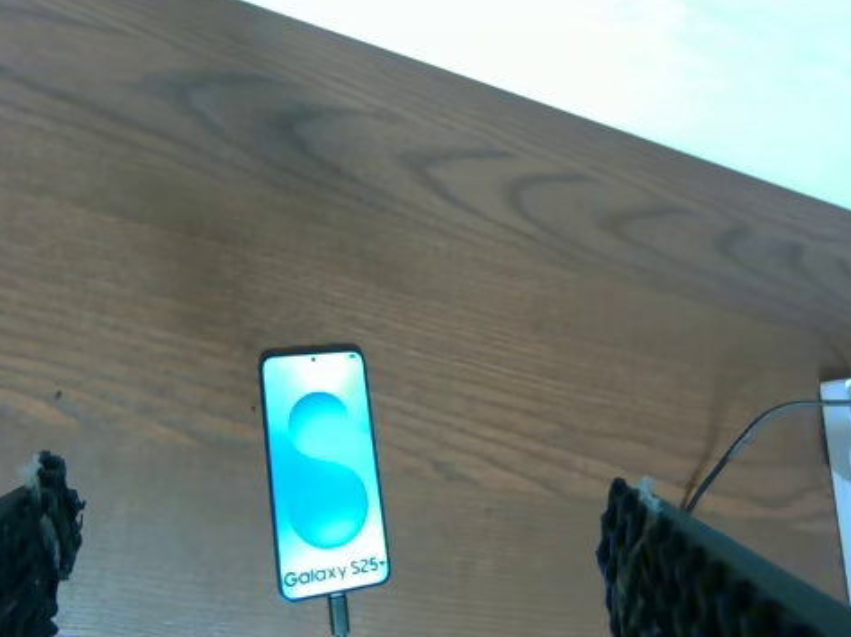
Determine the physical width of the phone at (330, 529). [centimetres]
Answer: 8 centimetres
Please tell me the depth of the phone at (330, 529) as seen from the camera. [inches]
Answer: 15 inches
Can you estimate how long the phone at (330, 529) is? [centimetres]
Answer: 16 centimetres
